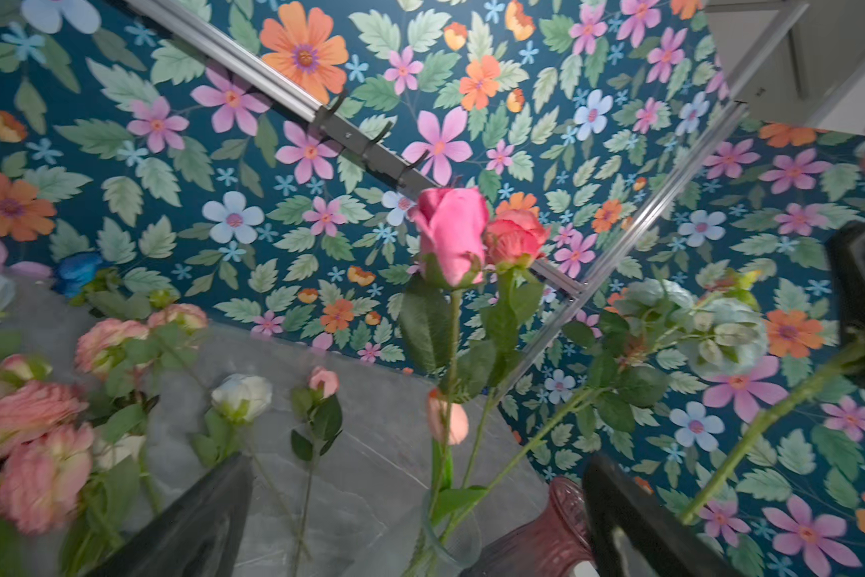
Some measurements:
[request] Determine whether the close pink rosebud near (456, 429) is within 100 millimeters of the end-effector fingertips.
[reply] No
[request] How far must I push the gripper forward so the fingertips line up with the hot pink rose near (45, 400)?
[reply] Something like 156 millimeters.
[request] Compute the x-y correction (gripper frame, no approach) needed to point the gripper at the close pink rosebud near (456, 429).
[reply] Move 27 millimeters to the right and 135 millimeters down.
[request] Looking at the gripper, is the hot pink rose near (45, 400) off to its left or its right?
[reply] I'm going with left.
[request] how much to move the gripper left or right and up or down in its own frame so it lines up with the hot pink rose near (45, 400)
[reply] The alignment correction needed for the hot pink rose near (45, 400) in the gripper's frame is 333 millimeters to the left and 135 millimeters down.
